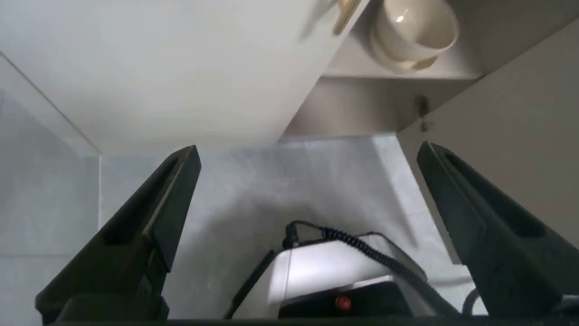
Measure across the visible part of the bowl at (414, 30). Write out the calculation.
True size ≈ 14.1 cm
Opposite edges: (376, 30), (458, 30)
Size in pixels = 458 − 376 = 82 px
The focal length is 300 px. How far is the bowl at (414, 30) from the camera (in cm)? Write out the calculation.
Depth = focal length × true size / size in pixels = 300 × 14.1 / 82 = 51.6 cm
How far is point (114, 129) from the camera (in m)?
0.503
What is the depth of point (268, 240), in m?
0.791
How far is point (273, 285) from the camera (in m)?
0.537
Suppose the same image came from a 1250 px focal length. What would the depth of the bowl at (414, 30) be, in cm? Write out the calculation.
Depth = focal length × true size / size in pixels = 1250 × 14.1 / 82 = 214.9 cm
